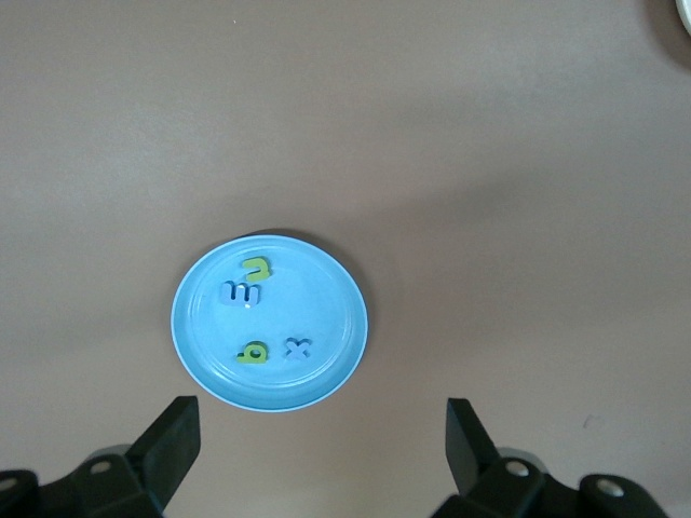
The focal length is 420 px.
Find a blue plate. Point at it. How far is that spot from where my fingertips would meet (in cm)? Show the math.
Where the fingertips would meet: at (322, 421), depth ≈ 16.4 cm
Blue plate: at (270, 315), depth ≈ 44.9 cm
Ahead = object depth - fingertip depth = 44.9 - 16.4 = 28.5 cm
Right of the fingertips ≈ -7.4 cm
Down from the fingertips ≈ -0.6 cm
Straight-line distance = sqrt(ahead^2 + right^2 + down^2) = sqrt(28.5^2 + (-7.4)^2 + (-0.6)^2) = 29.5 cm
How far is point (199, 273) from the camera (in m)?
0.42
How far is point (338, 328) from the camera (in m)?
0.46
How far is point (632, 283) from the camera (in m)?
0.47
